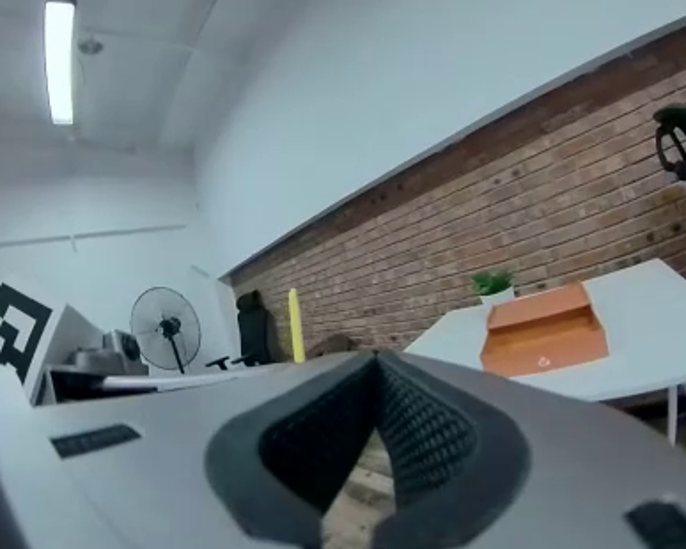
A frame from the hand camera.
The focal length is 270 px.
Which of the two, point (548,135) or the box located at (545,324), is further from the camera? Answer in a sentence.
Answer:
Measured from the camera, the farther of point (548,135) and the box located at (545,324) is point (548,135).
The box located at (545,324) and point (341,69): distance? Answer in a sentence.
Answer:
The direct distance between the box located at (545,324) and point (341,69) works out to 149.8 cm.
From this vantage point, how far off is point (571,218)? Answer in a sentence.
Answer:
The picture puts point (571,218) at a depth of 78.5 cm.
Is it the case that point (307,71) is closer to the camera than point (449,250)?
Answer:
No.
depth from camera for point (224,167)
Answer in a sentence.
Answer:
From where the picture was taken, point (224,167) is about 240.7 cm away.
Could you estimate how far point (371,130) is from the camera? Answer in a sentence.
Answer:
The camera depth at point (371,130) is 116.8 cm.
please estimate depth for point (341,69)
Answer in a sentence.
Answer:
The picture puts point (341,69) at a depth of 120.0 cm.
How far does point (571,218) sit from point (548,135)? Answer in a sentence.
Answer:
The vector from point (548,135) to point (571,218) has a length of 33.9 cm.
